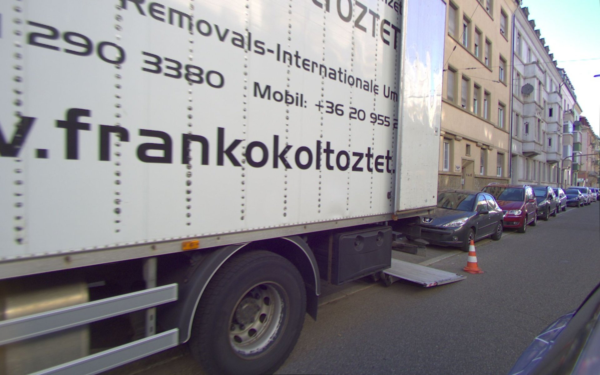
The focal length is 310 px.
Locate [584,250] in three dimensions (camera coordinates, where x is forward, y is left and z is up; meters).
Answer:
(7.53, -6.99, -1.55)

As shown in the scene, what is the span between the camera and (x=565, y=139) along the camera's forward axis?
139 feet

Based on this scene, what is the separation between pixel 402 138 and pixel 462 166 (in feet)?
51.9

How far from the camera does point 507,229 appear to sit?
10936 mm

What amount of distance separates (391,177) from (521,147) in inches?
1131

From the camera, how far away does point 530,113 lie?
26886mm

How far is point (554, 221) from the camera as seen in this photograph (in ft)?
44.2

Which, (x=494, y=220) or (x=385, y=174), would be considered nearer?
(x=385, y=174)

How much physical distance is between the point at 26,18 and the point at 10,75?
26 cm

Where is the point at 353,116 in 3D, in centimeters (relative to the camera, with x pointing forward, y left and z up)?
(310, -58, 65)

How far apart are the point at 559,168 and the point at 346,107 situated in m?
49.2

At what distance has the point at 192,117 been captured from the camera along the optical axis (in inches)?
78.7

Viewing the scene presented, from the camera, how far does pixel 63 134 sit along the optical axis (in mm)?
1540

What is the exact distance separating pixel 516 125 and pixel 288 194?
1142 inches

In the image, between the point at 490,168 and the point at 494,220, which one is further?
the point at 490,168

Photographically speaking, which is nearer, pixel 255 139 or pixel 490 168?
pixel 255 139

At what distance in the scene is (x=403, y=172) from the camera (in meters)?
3.49

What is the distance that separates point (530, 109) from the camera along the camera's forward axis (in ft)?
88.4

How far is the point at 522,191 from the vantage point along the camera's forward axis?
12.1 meters

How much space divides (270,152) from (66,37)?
52.2 inches

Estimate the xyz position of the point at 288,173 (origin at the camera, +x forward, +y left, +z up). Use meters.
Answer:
(2.55, 0.06, 0.08)

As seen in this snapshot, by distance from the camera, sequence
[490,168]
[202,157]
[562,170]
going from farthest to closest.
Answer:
[562,170], [490,168], [202,157]

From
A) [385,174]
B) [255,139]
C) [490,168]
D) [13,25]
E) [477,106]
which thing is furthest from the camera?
[490,168]
